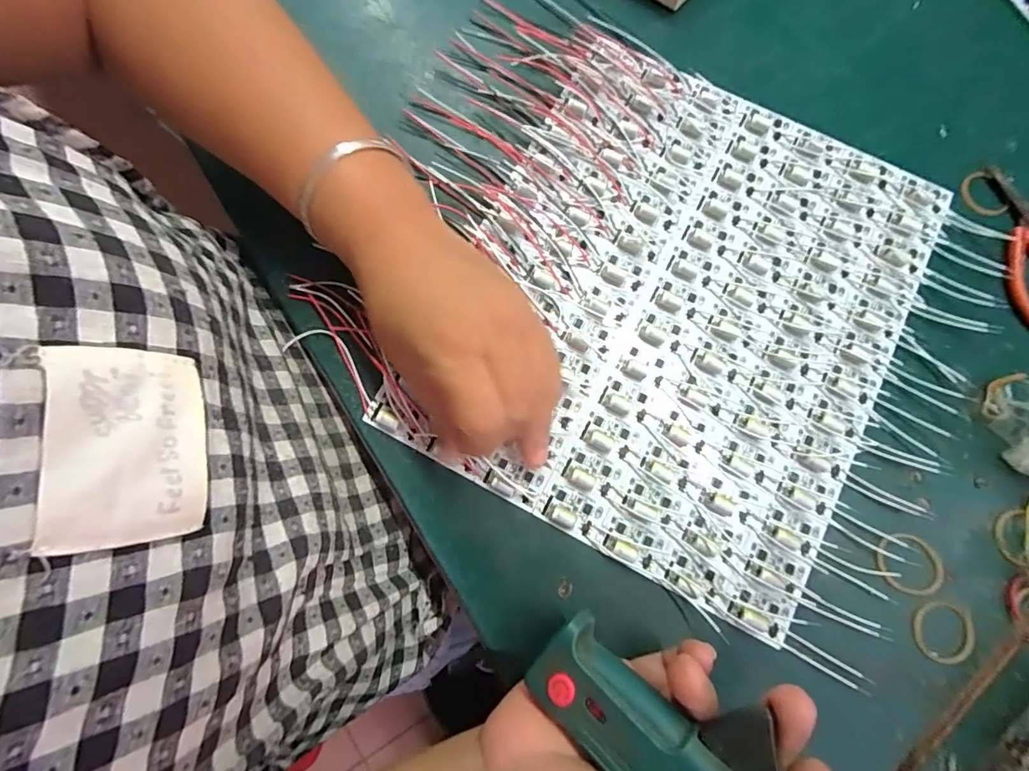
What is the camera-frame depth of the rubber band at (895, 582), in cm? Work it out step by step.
Edges: (875, 564), (943, 564)
Actual size parallel to the image plane ≈ 3.5 cm
Apparent size = 943 - 875 = 68 px
Focal length ≈ 490 px
Depth = focal length × actual size / apparent size = 490 × 3.5 / 68 = 25.2 cm
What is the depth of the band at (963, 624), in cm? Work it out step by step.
Edges: (943, 601), (943, 664)
Actual size parallel to the image plane ≈ 3.2 cm
Apparent size = 664 - 601 = 63 px
Depth = focal length × actual size / apparent size = 490 × 3.2 / 63 = 24.9 cm
